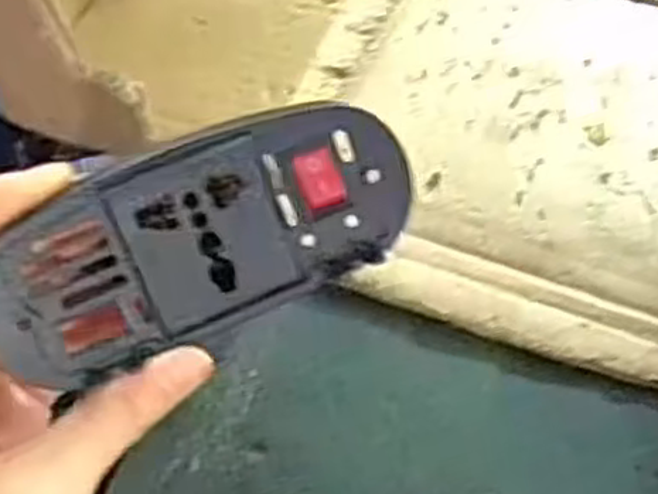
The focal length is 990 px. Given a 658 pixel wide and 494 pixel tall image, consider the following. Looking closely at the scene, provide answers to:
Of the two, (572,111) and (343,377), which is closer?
(343,377)

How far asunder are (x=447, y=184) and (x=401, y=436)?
11.5cm

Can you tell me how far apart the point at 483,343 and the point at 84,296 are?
0.177m

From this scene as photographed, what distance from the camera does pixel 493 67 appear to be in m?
0.460

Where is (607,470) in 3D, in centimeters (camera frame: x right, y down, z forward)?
(10.1, 8.2, 34.7)

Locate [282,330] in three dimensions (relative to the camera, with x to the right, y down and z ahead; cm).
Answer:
(-1.8, 3.4, 40.6)

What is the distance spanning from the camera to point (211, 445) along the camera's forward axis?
37.9 centimetres

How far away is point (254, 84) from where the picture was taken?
0.474 m

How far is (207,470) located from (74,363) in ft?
0.424

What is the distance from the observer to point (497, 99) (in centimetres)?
44.9

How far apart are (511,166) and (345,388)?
12.3 centimetres

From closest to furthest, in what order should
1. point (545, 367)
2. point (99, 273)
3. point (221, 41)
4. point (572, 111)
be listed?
point (99, 273) < point (545, 367) < point (572, 111) < point (221, 41)

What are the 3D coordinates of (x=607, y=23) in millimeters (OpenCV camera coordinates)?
(134, -108, 465)

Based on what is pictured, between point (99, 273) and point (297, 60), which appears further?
point (297, 60)

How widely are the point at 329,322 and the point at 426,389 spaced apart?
5.1 cm

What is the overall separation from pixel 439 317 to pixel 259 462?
0.293 feet

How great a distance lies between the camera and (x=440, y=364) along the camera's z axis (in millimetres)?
385

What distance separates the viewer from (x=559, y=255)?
1.311 feet

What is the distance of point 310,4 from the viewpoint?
0.498 metres

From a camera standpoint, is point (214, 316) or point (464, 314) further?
point (464, 314)

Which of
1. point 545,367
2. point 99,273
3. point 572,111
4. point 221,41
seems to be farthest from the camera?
point 221,41

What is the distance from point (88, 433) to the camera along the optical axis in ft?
0.830

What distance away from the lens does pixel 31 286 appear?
0.253 metres
